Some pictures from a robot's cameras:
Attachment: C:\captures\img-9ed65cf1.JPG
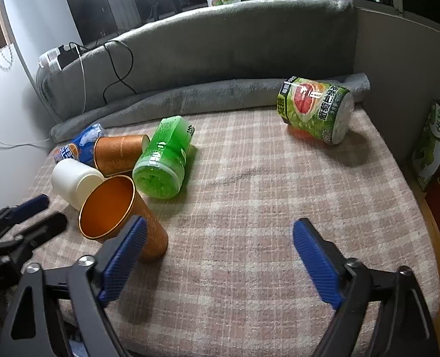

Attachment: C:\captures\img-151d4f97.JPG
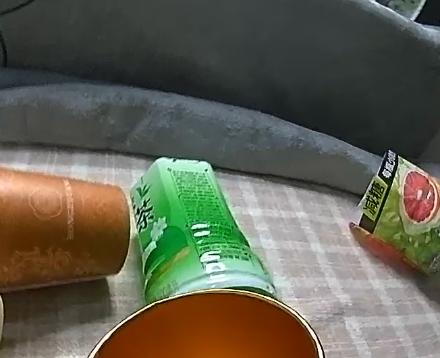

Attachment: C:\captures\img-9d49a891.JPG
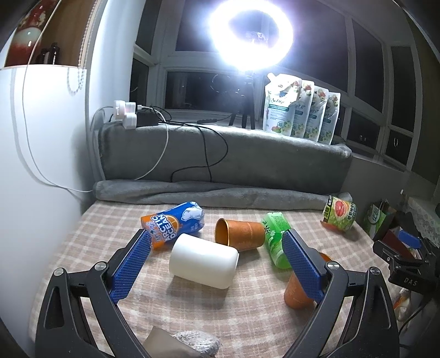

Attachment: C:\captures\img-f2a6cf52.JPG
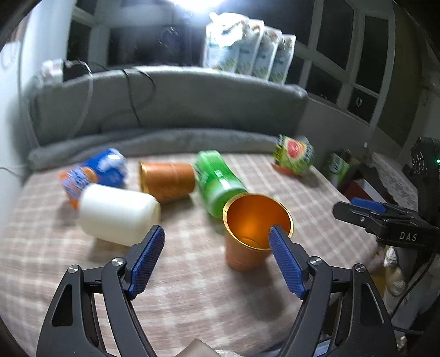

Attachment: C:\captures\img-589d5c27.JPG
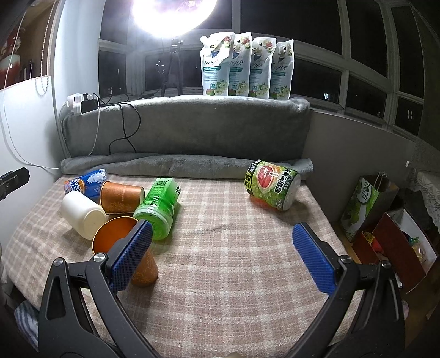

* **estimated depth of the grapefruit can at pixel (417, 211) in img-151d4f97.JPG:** 0.322 metres
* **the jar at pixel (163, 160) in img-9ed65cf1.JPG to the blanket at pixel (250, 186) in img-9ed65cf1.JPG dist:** 0.114 metres
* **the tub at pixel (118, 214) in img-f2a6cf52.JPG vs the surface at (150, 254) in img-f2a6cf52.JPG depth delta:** 0.076 metres
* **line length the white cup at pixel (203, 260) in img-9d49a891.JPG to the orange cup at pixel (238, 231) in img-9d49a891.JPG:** 0.092 metres
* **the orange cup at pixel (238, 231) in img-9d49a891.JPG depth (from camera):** 0.290 metres
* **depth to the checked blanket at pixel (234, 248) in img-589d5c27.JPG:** 0.255 metres
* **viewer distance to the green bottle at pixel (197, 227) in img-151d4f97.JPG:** 0.209 metres
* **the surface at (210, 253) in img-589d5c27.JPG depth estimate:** 0.244 metres
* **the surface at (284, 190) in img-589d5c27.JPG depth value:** 0.286 metres
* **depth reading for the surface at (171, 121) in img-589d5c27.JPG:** 0.413 metres
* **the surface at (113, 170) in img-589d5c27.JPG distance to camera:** 0.431 metres
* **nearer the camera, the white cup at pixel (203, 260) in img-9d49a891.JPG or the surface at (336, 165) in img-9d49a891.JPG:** the white cup at pixel (203, 260) in img-9d49a891.JPG
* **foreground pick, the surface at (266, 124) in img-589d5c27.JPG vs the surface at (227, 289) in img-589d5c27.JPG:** the surface at (227, 289) in img-589d5c27.JPG
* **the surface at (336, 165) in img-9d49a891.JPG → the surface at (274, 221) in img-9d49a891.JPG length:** 0.347 metres
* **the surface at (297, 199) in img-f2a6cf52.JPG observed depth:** 0.332 metres
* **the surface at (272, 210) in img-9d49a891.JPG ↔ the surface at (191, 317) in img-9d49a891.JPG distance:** 0.362 metres
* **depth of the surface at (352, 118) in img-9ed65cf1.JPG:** 0.298 metres
